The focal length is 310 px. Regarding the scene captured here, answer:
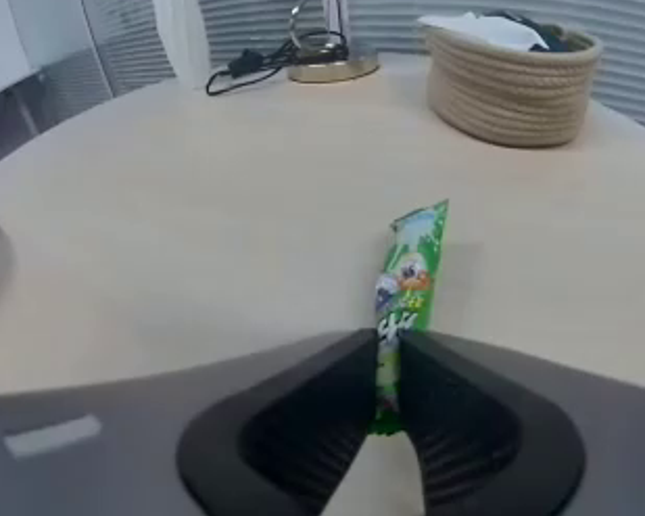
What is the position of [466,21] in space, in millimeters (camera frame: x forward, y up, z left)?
(218, 218, -129)

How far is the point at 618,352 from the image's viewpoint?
108 mm

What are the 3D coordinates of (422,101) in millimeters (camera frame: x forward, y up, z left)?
(312, 175, -110)

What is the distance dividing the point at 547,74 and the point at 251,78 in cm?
43.2

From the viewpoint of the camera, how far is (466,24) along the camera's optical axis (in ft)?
0.701

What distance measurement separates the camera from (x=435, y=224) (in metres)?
0.138

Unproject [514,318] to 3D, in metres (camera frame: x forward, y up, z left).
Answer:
(0.135, -0.033, -0.089)

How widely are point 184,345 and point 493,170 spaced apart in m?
0.231

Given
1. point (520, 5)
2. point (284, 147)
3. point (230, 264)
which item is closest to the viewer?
point (230, 264)

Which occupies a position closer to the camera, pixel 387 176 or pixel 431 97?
pixel 387 176

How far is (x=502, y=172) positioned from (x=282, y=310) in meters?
0.182

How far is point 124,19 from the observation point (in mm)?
810

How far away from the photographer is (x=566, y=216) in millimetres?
164

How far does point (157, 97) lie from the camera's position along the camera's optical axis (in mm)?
483

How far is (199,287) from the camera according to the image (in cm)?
18.9

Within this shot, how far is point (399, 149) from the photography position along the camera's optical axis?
0.250 m

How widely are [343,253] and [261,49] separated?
0.717 m

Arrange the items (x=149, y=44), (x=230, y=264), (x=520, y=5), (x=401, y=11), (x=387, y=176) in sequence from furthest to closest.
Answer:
1. (x=149, y=44)
2. (x=401, y=11)
3. (x=520, y=5)
4. (x=387, y=176)
5. (x=230, y=264)

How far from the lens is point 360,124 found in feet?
0.961

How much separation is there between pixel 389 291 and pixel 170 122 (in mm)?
392

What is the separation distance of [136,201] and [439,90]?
297 millimetres

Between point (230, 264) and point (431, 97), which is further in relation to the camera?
point (431, 97)

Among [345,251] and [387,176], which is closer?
[345,251]
